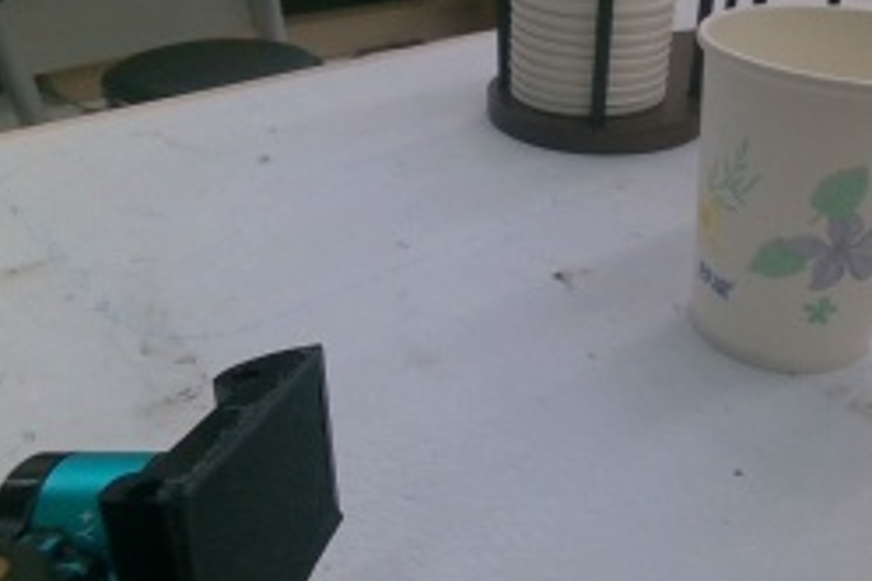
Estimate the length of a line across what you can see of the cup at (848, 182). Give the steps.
Actual size ~ 9.6 cm
Endpoints: (844, 363), (853, 13)
Size in the image = sqrt((853 - 844)**2 + (363 - 13)**2) = 350 px
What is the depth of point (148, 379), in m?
0.20
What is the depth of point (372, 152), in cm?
32.8
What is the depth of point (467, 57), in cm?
44.9
